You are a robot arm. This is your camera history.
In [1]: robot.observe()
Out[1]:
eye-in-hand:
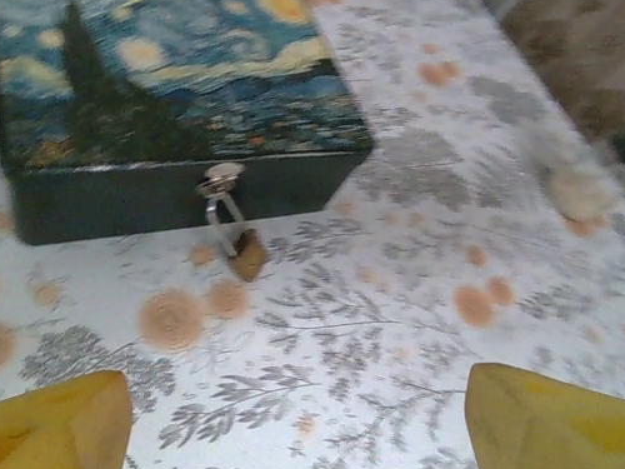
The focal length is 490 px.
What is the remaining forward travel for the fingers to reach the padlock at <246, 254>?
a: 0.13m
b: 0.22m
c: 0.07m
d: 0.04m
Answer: b
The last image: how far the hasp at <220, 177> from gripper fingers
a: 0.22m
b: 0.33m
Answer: a
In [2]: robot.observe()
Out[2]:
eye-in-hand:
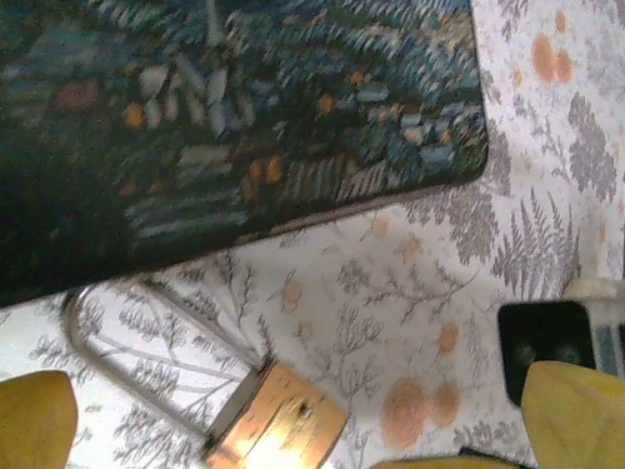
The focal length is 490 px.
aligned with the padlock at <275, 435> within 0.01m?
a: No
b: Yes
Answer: a
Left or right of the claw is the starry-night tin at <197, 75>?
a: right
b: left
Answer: b
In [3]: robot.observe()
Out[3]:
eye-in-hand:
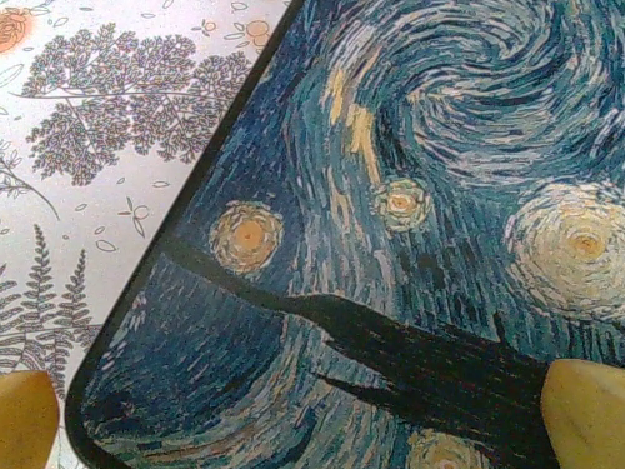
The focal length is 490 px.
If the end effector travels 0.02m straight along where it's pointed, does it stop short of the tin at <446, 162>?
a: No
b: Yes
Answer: b
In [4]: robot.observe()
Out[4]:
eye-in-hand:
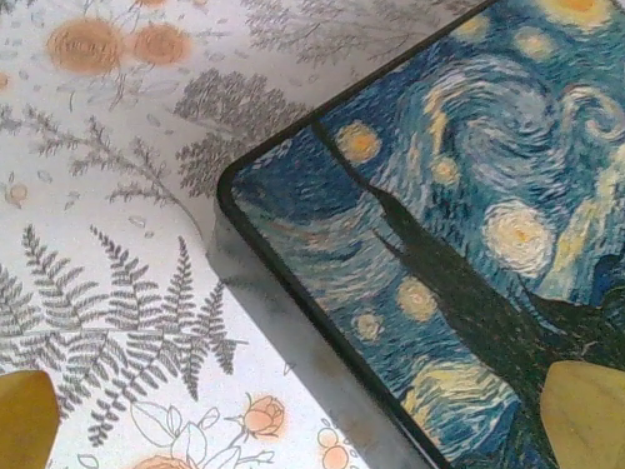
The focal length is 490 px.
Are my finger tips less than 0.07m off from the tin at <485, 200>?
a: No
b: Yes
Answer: a
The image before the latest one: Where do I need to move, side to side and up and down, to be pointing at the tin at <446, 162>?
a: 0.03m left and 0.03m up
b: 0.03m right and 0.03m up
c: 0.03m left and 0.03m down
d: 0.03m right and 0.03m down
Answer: b
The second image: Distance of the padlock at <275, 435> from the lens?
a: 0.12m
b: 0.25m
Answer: a
